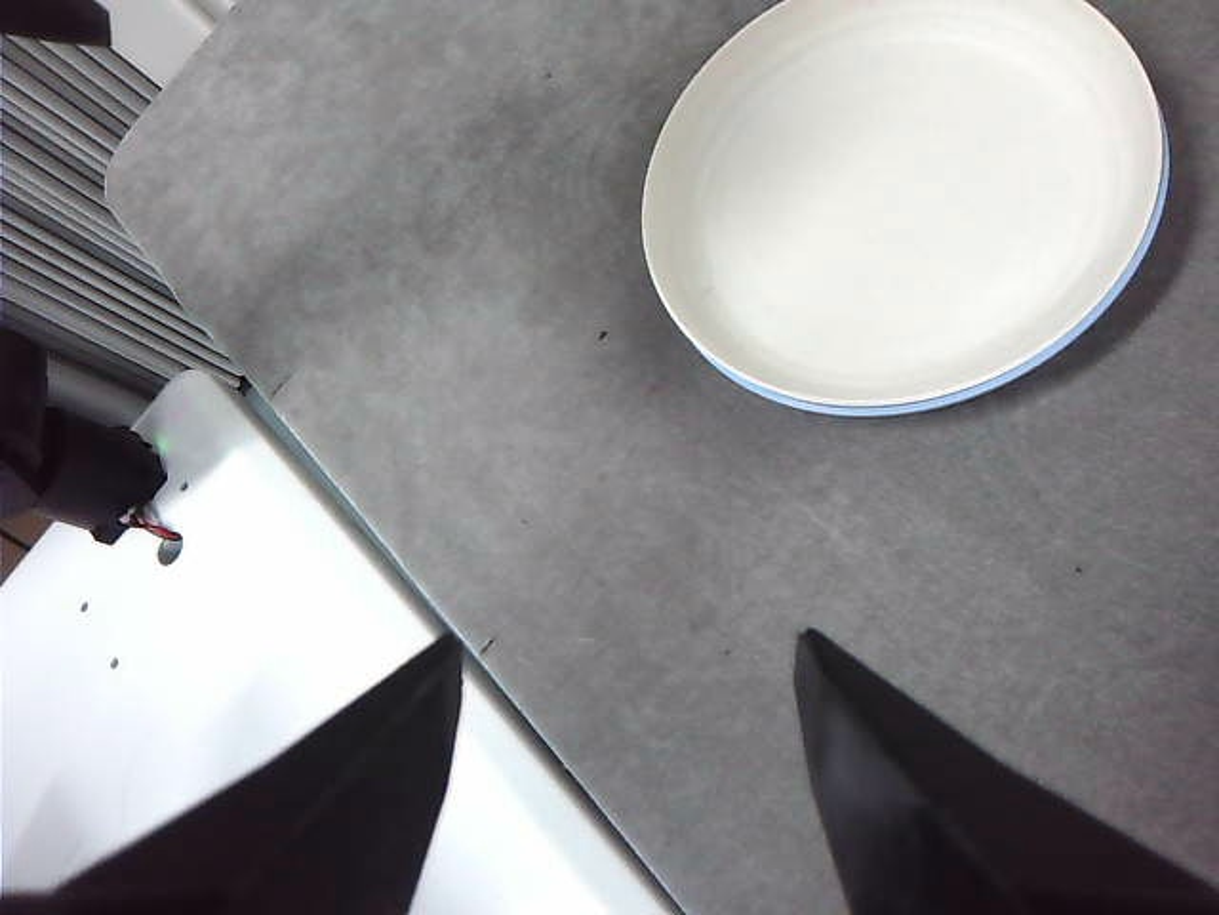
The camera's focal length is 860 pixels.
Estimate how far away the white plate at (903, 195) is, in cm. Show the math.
Physical size ≈ 20.4 cm
Edge pixels: (644, 207), (1160, 207)
Size in pixels = 1160 - 644 = 516 px
Depth = focal length * physical size / size in pixels = 860 * 20.4 / 516 = 34.0 cm
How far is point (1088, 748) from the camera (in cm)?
28.3
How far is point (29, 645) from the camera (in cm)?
51.7
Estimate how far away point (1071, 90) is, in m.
0.345
